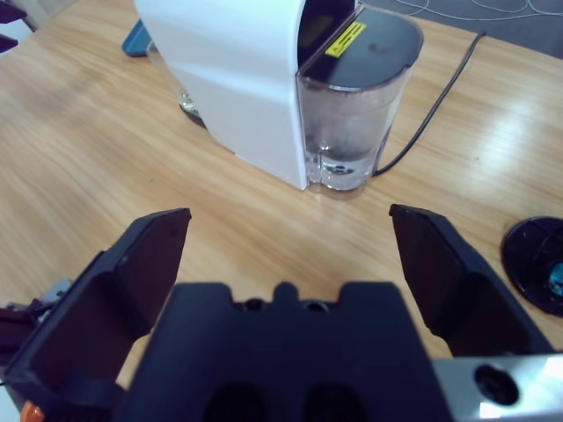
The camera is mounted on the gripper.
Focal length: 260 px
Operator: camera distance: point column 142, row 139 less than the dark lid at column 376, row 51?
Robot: No.
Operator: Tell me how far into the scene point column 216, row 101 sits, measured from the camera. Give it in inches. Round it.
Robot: Point column 216, row 101 sits about 12 in away.
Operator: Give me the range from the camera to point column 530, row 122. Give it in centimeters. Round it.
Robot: Around 35 cm.
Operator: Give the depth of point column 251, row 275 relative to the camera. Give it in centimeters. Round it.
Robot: About 31 cm.
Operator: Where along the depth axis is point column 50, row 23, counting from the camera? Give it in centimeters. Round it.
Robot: Maybe 68 cm.
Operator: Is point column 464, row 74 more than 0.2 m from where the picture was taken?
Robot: Yes.
